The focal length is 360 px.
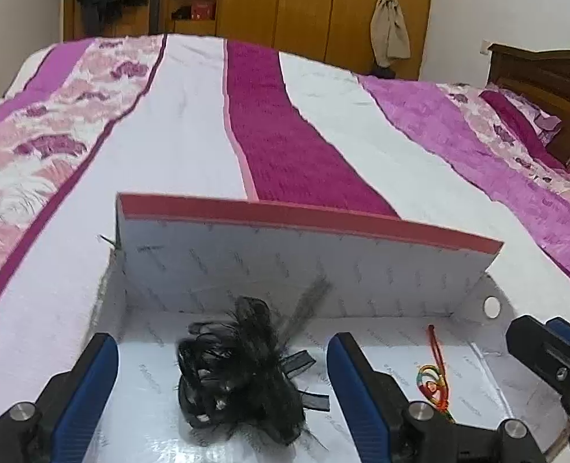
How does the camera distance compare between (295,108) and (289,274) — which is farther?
(295,108)

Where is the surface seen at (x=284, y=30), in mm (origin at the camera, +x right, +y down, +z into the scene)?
(51, -1411, 2221)

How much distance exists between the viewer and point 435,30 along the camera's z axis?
2225 mm

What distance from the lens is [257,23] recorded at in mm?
2171

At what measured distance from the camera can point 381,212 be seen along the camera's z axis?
1.396 feet

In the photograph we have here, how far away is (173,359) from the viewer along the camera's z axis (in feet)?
0.626

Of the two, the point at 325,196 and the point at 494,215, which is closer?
the point at 325,196

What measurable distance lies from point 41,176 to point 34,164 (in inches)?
1.92

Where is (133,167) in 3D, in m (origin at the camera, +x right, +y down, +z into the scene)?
(-0.182, -0.081, 0.402)

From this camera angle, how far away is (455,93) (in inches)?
50.29

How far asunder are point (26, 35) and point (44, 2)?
1.252 feet

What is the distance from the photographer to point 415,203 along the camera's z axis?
0.469 metres

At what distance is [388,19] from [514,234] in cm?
237.5

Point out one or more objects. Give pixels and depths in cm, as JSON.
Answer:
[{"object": "box", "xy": [282, 259], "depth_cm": 21.7}, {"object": "black feather hairpiece", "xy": [247, 385], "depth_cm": 15.5}]

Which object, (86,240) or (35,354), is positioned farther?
(86,240)

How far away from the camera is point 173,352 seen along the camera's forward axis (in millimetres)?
195

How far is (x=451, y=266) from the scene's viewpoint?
244mm

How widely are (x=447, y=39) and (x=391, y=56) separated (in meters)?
0.469
